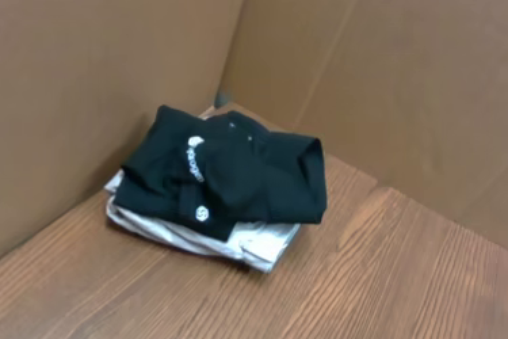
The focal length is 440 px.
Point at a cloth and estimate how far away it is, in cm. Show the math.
Location: (220, 174)
Edge pixels: (138, 147), (325, 207)
Size in the image = sqrt((325 - 138)**2 + (207 - 147)**2) = 196 px
Physical size ~ 28.9 cm
Depth = focal length * physical size / size in the image = 440 * 28.9 / 196 = 64.9 cm
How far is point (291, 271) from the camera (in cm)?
70.9
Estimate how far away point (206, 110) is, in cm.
100.6
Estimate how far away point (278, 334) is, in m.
0.625
